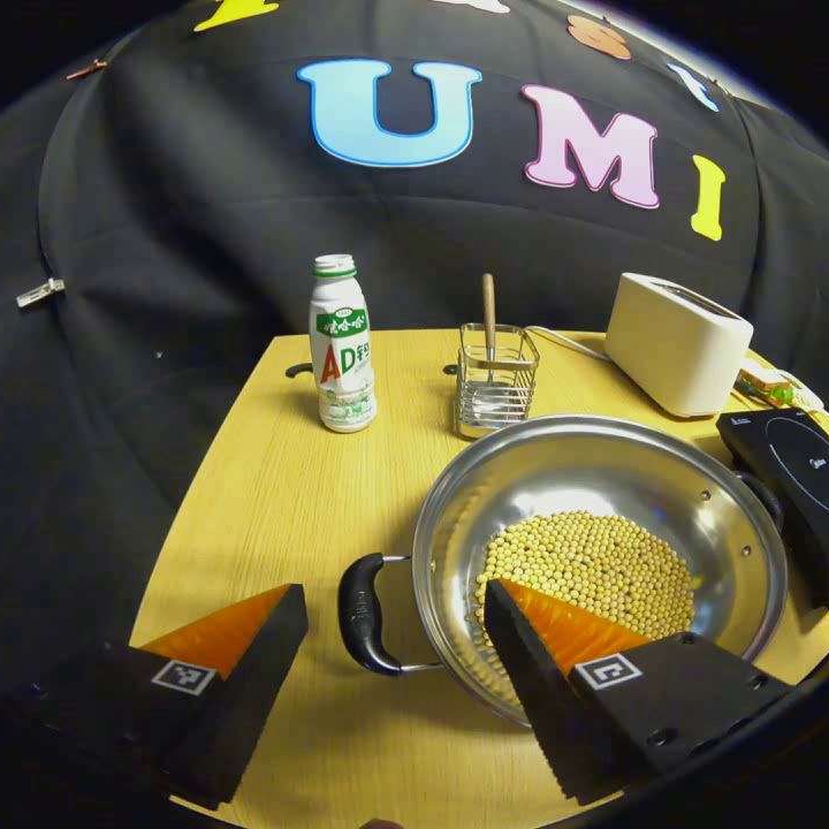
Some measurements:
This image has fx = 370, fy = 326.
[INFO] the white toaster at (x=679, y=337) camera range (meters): 0.353
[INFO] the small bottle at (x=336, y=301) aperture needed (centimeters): 5.8
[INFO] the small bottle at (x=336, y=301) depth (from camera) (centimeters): 31.4
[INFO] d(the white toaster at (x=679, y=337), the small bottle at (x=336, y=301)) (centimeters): 42.4
